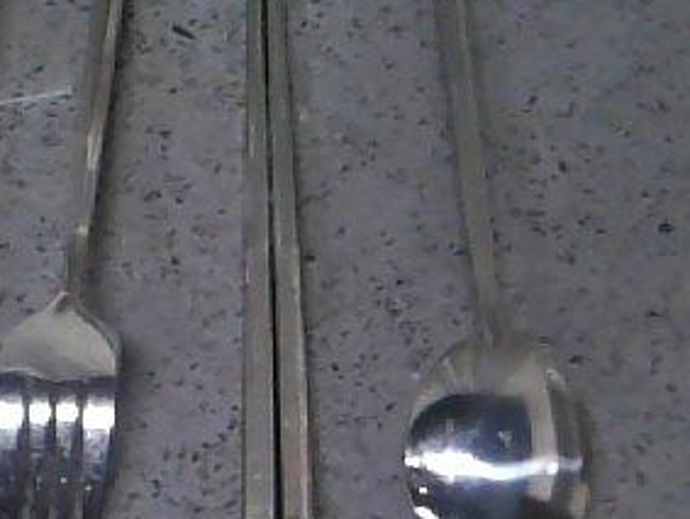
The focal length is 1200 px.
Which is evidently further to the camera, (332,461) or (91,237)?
(91,237)

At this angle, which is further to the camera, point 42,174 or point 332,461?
point 42,174

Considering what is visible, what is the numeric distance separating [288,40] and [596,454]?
128 millimetres

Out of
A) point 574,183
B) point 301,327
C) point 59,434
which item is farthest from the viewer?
point 574,183

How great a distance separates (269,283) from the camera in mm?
265

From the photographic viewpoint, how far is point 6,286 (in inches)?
10.12

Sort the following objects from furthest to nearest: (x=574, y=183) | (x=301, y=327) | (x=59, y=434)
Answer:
(x=574, y=183), (x=301, y=327), (x=59, y=434)

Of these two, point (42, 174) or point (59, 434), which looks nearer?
point (59, 434)

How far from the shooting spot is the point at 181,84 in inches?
11.58

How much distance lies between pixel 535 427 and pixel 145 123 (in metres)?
0.115

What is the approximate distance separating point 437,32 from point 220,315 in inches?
3.97

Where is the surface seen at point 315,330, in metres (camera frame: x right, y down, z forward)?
(-0.006, 0.015, 0.261)

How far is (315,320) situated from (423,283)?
0.086ft

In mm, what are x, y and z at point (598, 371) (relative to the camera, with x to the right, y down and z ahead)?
(54, 24, 264)

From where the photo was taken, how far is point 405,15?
0.315 meters

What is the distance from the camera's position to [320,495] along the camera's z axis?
0.241 m

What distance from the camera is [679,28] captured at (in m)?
0.323

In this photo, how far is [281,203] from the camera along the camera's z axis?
0.278 meters

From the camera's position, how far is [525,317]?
0.269 meters

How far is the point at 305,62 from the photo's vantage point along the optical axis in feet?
0.993

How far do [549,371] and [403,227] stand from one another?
0.153 feet

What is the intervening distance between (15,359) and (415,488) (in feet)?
0.283

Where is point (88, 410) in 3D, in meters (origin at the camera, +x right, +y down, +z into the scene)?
(-0.051, 0.030, 0.237)
